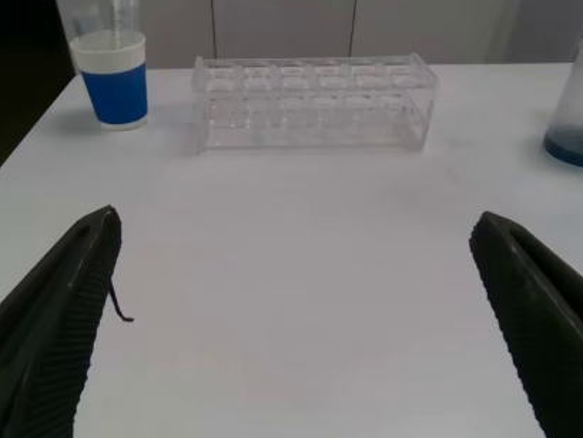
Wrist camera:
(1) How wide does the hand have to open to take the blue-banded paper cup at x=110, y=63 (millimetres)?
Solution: 63 mm.
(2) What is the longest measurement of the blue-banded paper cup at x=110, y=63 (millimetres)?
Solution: 101 mm.
